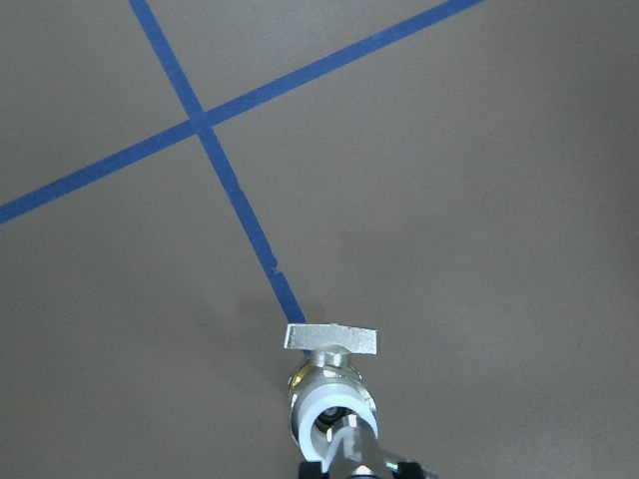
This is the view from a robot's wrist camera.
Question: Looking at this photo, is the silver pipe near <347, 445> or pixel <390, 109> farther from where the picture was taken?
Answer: pixel <390, 109>

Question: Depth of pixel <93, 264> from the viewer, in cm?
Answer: 27.6 centimeters

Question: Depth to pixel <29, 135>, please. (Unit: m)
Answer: 0.276 meters

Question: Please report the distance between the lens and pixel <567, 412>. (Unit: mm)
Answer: 293 millimeters

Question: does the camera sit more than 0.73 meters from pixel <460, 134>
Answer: nope

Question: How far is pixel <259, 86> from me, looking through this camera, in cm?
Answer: 28.8 centimeters

